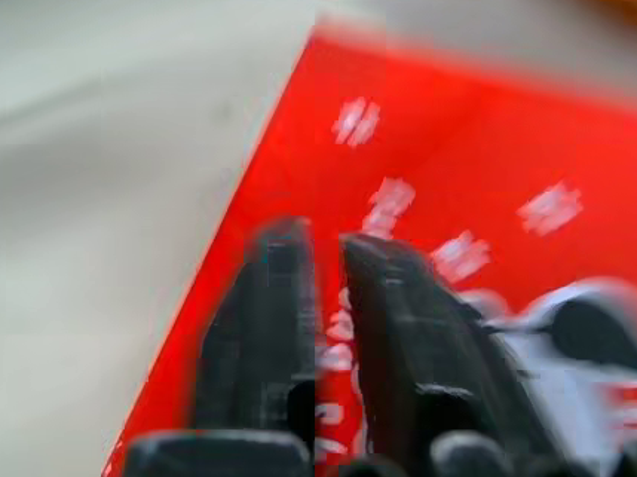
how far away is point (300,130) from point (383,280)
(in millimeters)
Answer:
It's about 94 millimeters.
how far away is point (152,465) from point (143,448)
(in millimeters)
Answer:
It's about 3 millimeters.
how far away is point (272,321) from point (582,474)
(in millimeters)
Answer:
It's about 36 millimeters.
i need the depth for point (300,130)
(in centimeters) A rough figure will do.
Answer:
Close to 17 centimeters.
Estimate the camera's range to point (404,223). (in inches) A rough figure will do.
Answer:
About 6 inches.
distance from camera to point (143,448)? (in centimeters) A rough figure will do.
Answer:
Approximately 6 centimeters.
